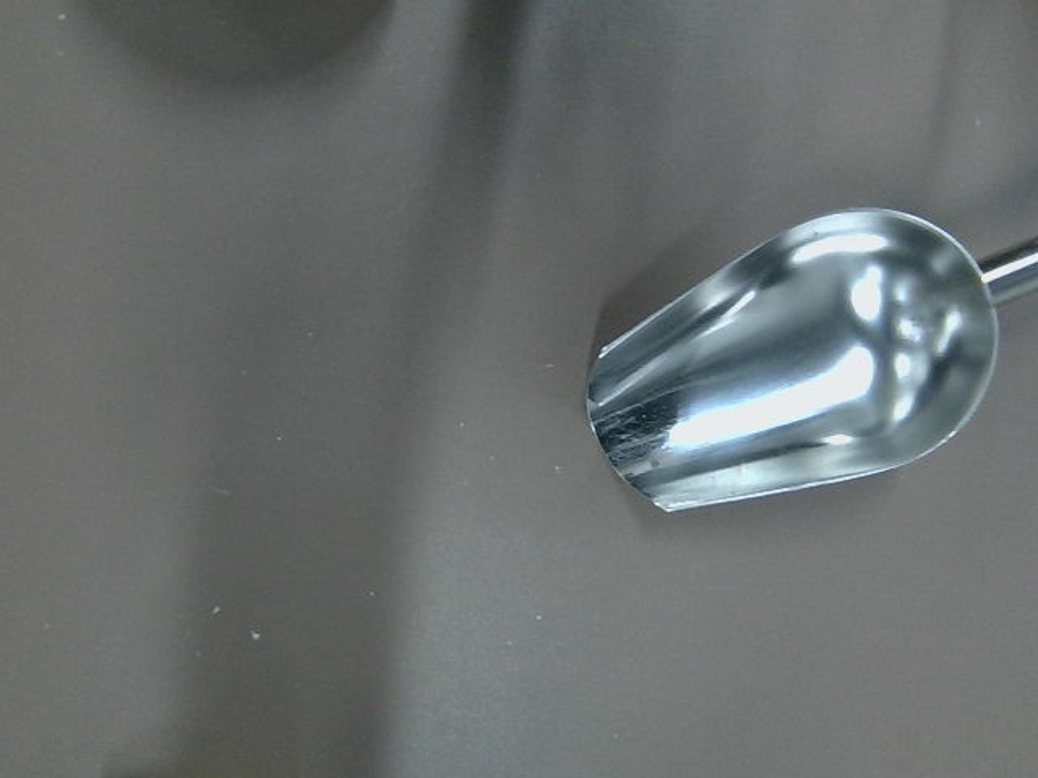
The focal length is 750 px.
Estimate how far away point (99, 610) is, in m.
0.309
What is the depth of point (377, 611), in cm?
31.2
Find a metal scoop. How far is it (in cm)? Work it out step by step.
Position in the image: (831, 355)
Opposite edges: (587, 400), (993, 313)
Size in the image = √((993 - 587)² + (400 - 313)²) = 415 px
Actual size ≈ 15.3 cm
Distance from the camera = focal length · actual size / size in the image = 750 · 15.3 / 415 = 27.7 cm
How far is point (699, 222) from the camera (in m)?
0.305
